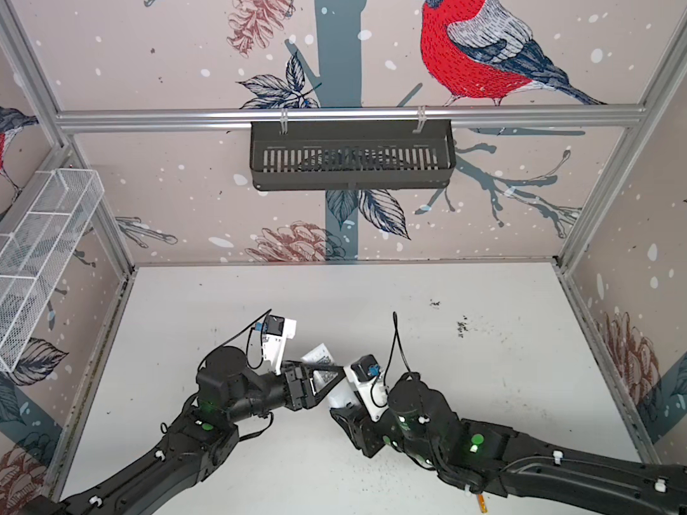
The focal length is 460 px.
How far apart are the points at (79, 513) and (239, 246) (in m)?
0.893
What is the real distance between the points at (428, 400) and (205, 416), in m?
0.313
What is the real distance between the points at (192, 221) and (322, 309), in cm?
41.3
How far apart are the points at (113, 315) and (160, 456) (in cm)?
76.8
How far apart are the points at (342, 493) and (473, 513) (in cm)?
23.8
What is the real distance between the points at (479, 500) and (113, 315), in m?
0.976
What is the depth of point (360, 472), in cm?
88.2
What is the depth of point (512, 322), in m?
1.113
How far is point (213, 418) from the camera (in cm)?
66.0
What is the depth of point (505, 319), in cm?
111.6
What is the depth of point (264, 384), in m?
0.646
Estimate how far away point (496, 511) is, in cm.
83.0
